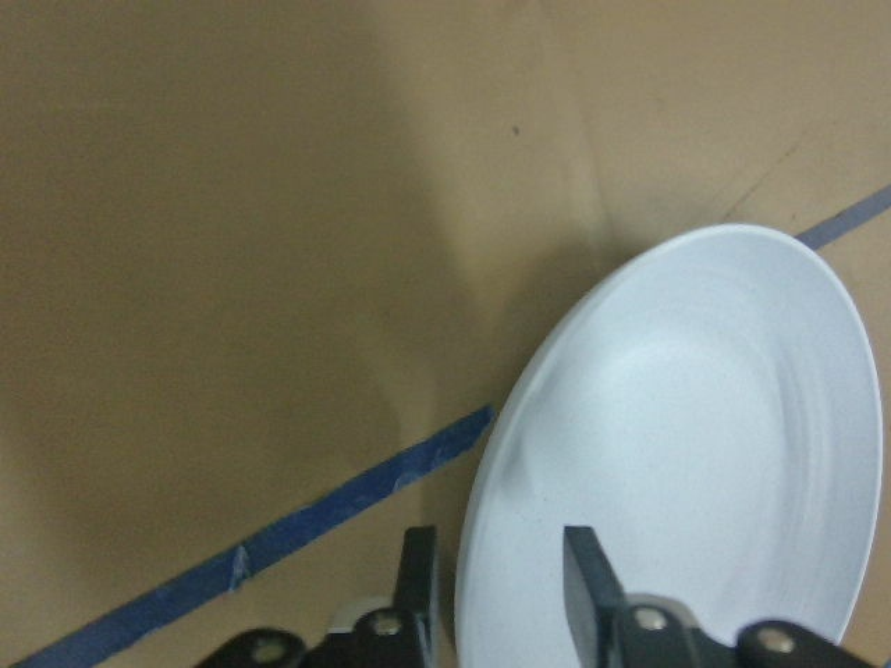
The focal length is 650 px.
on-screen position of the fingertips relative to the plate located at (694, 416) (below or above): below
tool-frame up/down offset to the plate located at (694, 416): up by 2.2 cm
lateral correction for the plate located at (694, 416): right
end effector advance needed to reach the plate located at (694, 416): 7.0 cm
